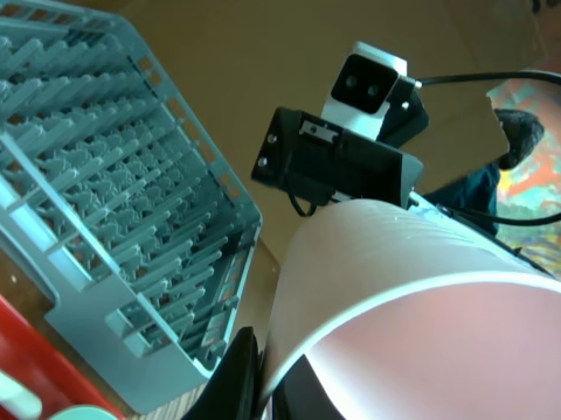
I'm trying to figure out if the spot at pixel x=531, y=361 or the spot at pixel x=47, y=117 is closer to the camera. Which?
The spot at pixel x=531, y=361
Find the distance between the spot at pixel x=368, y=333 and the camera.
0.127 m
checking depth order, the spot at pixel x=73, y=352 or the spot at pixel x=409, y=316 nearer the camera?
The spot at pixel x=409, y=316
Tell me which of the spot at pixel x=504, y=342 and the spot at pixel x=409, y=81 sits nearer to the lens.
The spot at pixel x=504, y=342
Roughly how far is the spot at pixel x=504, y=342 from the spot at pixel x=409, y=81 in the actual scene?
0.228 m
